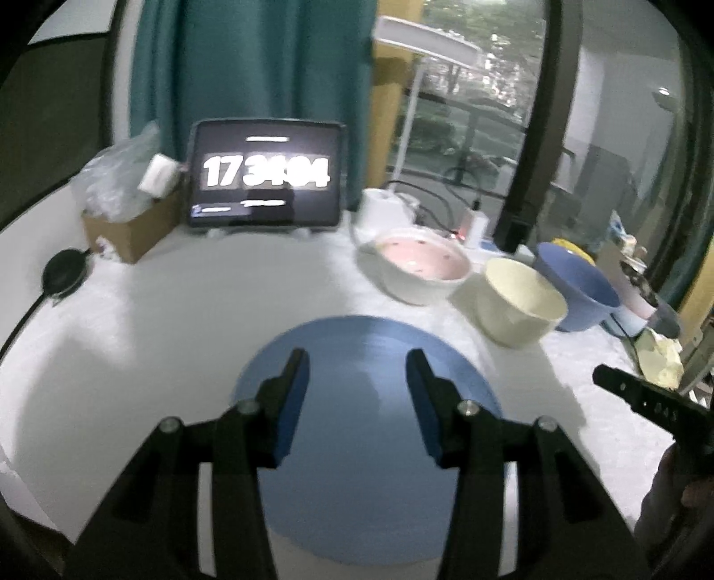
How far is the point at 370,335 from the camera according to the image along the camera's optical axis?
0.772ft

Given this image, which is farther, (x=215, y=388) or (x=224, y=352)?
(x=224, y=352)

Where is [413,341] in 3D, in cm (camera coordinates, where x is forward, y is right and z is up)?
(23.5, 5.1, -4.7)

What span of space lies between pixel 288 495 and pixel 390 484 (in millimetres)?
70

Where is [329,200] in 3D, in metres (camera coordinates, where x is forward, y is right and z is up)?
(0.403, -0.040, 0.134)

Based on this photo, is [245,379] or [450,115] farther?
[450,115]

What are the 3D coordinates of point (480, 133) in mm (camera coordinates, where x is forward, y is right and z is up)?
(490, 277, 343)

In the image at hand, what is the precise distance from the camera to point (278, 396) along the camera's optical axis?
0.08 m

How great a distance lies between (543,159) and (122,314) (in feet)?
2.52

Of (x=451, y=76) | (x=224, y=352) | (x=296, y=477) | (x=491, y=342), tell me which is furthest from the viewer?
(x=451, y=76)

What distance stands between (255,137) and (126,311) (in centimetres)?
30.3

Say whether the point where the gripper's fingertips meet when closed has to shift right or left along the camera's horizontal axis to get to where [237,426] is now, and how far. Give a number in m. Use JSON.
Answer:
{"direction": "left", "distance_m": 0.034}

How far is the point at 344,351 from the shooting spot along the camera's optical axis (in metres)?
0.23

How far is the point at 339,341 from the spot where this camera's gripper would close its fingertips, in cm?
9.7

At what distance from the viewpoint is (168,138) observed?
37.9cm

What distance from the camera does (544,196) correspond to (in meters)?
0.49

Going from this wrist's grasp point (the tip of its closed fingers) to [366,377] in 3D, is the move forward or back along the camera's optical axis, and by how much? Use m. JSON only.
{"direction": "forward", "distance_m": 0.087}

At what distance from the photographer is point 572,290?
26.0 cm

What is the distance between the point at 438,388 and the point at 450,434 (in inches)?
0.79

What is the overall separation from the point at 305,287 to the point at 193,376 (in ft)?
0.53

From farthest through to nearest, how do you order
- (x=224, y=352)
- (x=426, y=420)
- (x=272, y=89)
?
1. (x=272, y=89)
2. (x=224, y=352)
3. (x=426, y=420)

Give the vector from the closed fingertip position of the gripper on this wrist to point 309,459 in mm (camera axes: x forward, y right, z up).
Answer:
(32, -32, -85)

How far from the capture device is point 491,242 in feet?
1.49

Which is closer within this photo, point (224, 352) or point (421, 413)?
point (421, 413)

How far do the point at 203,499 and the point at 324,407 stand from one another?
0.391 feet

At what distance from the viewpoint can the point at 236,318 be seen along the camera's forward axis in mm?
256

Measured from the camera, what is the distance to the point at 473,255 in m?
0.42
